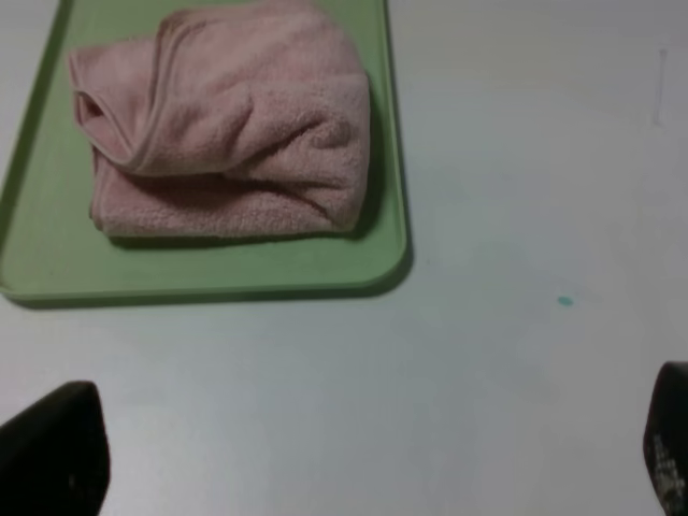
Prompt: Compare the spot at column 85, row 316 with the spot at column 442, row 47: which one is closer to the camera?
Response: the spot at column 85, row 316

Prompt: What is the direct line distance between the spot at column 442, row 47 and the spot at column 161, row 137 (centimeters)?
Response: 24.6 cm

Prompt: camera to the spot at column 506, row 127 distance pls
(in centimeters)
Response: 45.4 cm

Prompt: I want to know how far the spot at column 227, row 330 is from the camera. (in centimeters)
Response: 38.0 cm

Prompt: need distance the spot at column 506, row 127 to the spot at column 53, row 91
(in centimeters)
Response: 33.7 cm

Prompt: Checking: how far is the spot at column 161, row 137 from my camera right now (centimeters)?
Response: 36.0 cm

